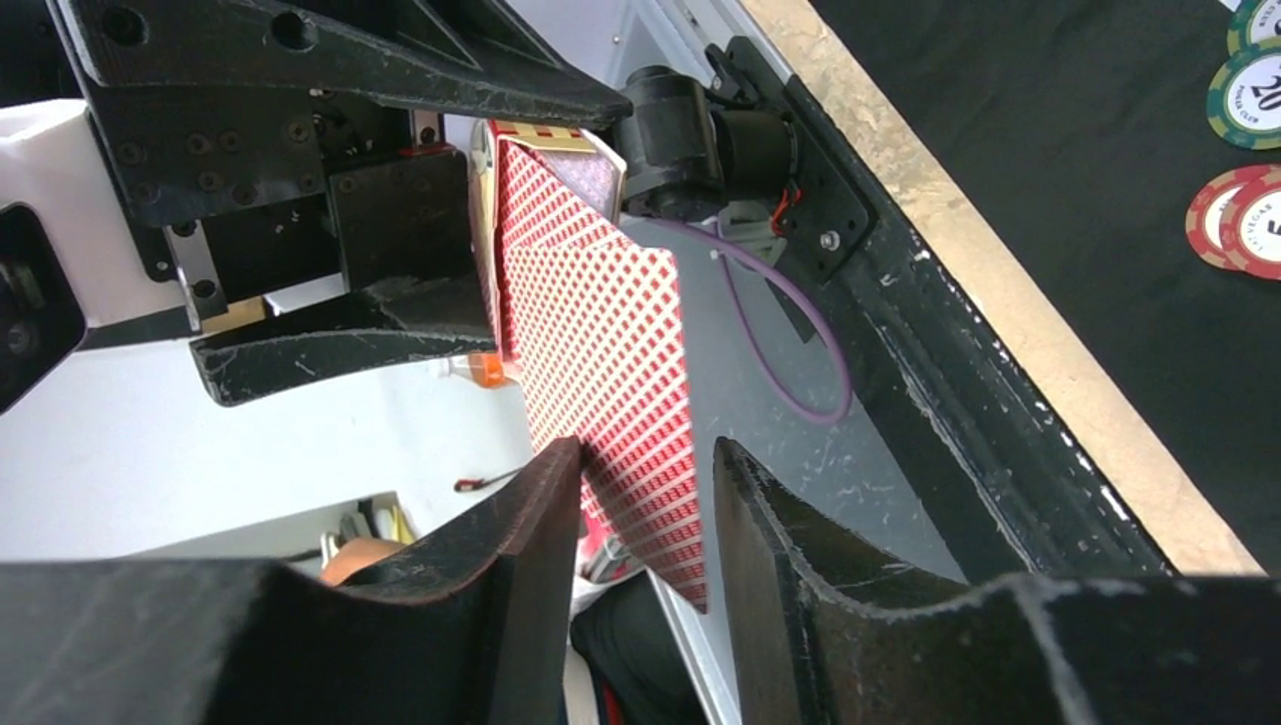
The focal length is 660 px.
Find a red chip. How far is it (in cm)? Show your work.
Position in the image: (1242, 234)
Opposite edges: (1250, 182), (1250, 272)
Apparent size = 272 − 182 = 90 px
Real size ≈ 3.4 cm
Depth = focal length × real size / apparent size = 660 × 3.4 / 90 = 24.9 cm
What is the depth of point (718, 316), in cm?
59.5
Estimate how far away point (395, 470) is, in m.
2.49
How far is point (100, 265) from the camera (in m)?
0.18
